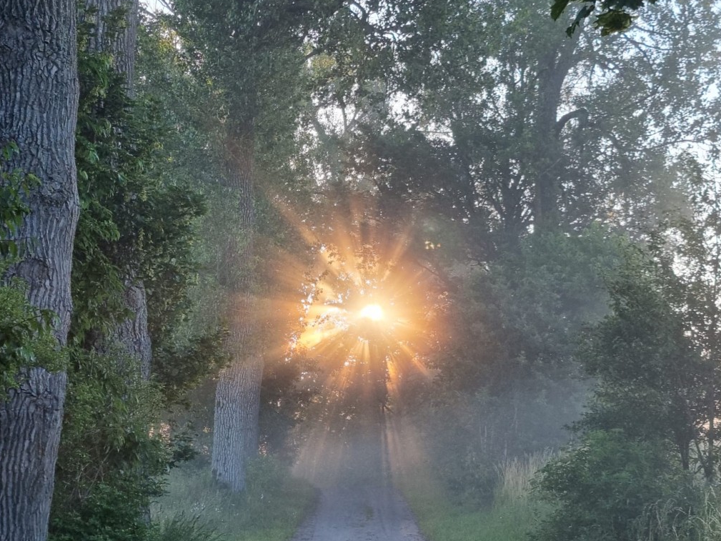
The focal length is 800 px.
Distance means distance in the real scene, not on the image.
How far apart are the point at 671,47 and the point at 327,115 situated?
49.5 feet

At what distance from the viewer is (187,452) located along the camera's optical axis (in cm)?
1312

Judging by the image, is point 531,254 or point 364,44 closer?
point 364,44

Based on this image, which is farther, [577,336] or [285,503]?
[285,503]

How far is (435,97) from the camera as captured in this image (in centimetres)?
2119

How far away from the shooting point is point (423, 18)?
1951cm

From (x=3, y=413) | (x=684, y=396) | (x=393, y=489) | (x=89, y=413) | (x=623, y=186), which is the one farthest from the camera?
(x=393, y=489)

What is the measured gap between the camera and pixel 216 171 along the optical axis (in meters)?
24.1

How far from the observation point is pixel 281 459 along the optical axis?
38175 mm

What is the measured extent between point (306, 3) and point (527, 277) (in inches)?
528

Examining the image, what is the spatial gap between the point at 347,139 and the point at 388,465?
19.8 metres

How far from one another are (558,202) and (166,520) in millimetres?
24396

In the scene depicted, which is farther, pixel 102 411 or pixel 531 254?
pixel 531 254

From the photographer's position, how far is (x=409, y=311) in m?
34.4

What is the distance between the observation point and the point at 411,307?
3424 centimetres

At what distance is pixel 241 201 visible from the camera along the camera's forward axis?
24505 millimetres

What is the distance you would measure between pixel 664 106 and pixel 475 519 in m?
19.9

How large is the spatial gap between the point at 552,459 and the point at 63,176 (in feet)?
39.2

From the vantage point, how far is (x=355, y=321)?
133ft

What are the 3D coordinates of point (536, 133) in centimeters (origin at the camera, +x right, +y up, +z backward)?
(710, 549, -3221)

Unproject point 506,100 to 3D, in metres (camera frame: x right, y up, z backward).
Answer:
(6.04, 7.00, -33.05)

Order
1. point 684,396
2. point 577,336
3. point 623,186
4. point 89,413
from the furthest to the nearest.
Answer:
point 623,186 → point 577,336 → point 684,396 → point 89,413

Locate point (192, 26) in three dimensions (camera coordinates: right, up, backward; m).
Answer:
(-4.45, 6.48, -21.57)
